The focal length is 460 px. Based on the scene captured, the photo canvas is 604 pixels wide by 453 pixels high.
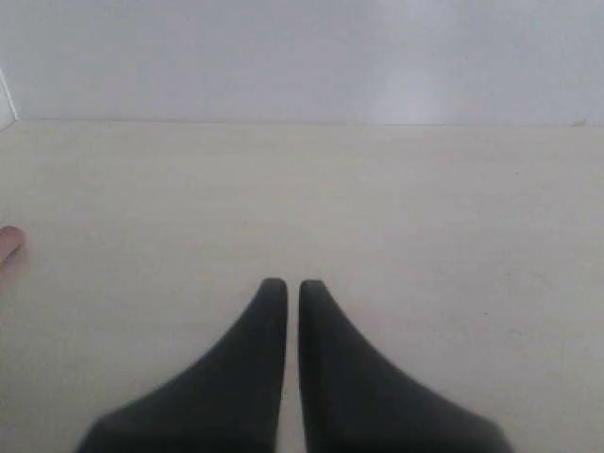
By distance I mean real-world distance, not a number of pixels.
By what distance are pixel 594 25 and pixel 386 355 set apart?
0.507 meters

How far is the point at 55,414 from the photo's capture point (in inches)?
11.71

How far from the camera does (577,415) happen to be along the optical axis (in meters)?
0.294

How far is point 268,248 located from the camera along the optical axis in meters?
0.438

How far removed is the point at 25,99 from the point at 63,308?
41.9cm

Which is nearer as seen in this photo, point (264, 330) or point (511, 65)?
point (264, 330)

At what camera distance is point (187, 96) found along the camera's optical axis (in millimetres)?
651

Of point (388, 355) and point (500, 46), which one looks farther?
point (500, 46)

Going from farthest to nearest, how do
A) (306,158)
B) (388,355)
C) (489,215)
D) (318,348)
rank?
(306,158), (489,215), (388,355), (318,348)

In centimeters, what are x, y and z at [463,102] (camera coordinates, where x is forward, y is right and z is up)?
(64.4, 22.5, 14.2)

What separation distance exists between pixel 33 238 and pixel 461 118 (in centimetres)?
54.9

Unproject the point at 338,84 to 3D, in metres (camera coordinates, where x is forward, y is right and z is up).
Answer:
(0.635, 0.052, 0.165)

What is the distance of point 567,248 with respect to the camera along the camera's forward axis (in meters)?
0.436

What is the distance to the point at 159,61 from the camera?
0.624 metres

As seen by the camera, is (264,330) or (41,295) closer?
(264,330)

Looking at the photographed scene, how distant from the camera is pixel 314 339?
87 mm

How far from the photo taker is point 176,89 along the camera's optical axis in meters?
0.645

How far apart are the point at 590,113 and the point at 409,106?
248 mm

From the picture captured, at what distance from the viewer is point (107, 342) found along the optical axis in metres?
0.347

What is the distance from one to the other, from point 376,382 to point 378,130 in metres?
0.613

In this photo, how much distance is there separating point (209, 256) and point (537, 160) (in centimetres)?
42.2

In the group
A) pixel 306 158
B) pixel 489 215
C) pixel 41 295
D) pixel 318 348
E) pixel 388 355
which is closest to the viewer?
pixel 318 348

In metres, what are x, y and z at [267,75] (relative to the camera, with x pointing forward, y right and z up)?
(0.631, -0.044, 0.176)
